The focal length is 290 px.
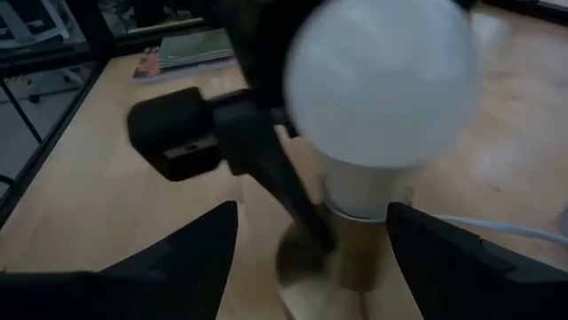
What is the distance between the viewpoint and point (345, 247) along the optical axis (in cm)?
14.8

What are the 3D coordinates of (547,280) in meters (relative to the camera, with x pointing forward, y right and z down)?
(0.049, 0.046, 0.021)

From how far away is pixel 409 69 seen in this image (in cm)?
8.1

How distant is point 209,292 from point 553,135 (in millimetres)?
316

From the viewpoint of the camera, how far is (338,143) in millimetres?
92

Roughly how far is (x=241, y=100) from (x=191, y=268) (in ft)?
0.34

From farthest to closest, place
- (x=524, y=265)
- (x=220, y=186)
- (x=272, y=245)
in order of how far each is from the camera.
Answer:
1. (x=220, y=186)
2. (x=272, y=245)
3. (x=524, y=265)

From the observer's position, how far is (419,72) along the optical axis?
8.1 cm

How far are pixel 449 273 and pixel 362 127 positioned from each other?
0.149 ft

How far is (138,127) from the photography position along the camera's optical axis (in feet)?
0.46

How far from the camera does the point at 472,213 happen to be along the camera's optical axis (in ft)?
0.66

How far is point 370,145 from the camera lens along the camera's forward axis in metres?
0.09

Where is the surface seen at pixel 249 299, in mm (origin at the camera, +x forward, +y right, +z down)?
(176, -21, 85)

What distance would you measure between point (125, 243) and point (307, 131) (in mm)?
191

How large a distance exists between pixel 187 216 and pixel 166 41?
0.41m

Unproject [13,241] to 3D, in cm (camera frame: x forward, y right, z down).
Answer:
(23.3, -21.7, 6.5)

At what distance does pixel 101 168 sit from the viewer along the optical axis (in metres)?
0.29

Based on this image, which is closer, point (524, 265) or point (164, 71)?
point (524, 265)

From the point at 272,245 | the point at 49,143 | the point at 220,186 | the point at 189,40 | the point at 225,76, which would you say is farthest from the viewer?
the point at 189,40

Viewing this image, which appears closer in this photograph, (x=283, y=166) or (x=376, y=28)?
(x=376, y=28)

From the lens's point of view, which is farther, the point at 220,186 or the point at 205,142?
the point at 220,186

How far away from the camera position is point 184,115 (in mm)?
143

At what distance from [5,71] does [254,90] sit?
0.63 meters
